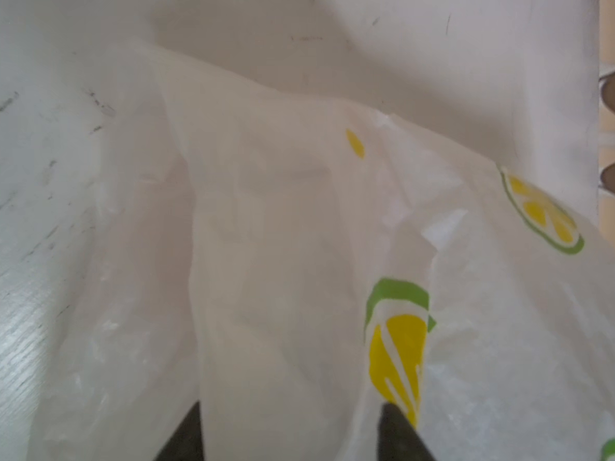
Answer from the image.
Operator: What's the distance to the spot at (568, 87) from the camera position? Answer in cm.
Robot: 34.6 centimetres
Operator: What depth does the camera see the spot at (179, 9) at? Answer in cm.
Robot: 14.3 centimetres
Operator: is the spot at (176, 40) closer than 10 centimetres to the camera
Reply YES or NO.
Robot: NO
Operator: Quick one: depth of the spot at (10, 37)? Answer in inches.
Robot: 4.6 inches
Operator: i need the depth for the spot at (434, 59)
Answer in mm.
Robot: 234 millimetres
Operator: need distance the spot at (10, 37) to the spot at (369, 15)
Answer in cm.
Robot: 16.8 centimetres
